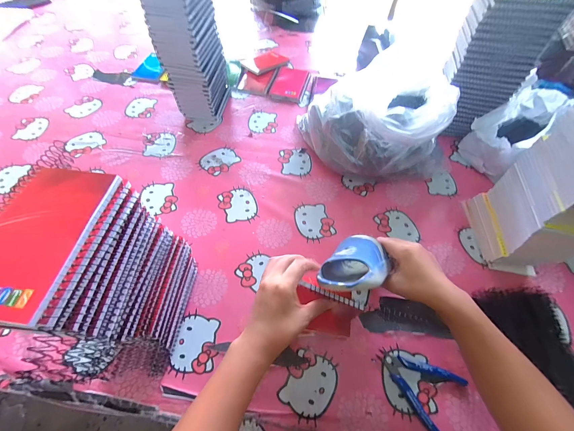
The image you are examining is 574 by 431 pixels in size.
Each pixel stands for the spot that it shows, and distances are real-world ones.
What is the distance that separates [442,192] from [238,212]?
436 millimetres

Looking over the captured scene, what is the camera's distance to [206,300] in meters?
0.441

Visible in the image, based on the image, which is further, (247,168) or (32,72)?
(32,72)

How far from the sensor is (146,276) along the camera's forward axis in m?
0.304

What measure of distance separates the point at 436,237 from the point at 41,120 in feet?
3.132

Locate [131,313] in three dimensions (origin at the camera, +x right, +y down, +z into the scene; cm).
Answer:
(-16.7, 10.5, 28.5)

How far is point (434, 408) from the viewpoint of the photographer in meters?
0.368

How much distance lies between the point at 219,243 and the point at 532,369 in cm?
45.9

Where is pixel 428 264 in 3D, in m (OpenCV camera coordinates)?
(0.184, 0.064, 0.346)

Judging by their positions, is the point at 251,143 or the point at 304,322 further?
the point at 251,143

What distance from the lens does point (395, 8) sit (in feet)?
4.662

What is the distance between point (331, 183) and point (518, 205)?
1.044 ft

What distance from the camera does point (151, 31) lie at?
1.663 ft

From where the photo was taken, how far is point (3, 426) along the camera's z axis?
3.318ft

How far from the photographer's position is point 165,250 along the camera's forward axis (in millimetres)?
335

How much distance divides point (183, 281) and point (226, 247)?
4.32 inches

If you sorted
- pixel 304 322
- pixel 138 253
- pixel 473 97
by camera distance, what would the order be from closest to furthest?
pixel 138 253 → pixel 304 322 → pixel 473 97

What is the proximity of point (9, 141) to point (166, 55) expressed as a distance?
43.5 centimetres

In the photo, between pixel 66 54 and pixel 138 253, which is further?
pixel 66 54

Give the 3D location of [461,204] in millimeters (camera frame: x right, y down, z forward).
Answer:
(361, -23, 552)

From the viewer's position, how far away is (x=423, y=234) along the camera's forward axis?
51.7cm

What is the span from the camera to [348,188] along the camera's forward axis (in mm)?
571

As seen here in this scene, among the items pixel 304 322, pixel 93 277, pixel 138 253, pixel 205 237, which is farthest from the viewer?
pixel 205 237
